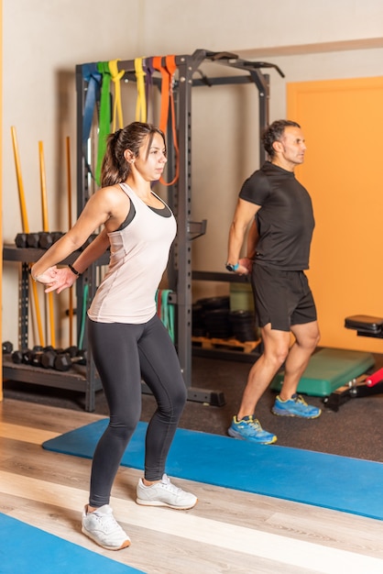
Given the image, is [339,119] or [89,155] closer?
[89,155]

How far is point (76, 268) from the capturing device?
265 cm

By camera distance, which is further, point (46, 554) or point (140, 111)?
point (140, 111)

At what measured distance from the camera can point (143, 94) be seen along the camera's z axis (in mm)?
4340

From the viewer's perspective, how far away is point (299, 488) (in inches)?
118

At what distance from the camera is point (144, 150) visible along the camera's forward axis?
8.36 feet

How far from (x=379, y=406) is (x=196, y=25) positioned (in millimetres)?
3286

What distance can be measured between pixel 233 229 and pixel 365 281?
2.12 meters

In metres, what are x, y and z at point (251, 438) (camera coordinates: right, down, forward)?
(0.28, 0.72, 3.62)

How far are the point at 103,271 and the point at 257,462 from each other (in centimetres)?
258

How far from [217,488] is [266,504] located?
242 millimetres

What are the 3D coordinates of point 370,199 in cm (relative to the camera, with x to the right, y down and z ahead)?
(130, -64, 553)

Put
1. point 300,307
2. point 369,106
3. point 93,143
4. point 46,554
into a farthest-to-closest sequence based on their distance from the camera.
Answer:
point 369,106 > point 93,143 > point 300,307 > point 46,554

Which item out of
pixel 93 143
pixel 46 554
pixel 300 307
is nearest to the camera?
pixel 46 554

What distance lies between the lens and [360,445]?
3598mm

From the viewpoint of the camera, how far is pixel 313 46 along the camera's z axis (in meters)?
5.48

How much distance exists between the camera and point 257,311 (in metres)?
3.76

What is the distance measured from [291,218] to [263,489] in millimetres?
1356

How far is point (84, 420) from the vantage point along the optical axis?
397cm

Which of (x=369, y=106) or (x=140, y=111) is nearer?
(x=140, y=111)

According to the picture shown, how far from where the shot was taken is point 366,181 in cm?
553

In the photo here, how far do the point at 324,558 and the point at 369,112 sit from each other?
12.3 ft

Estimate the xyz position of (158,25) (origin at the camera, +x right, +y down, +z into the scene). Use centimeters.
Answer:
(-26, -207, 603)
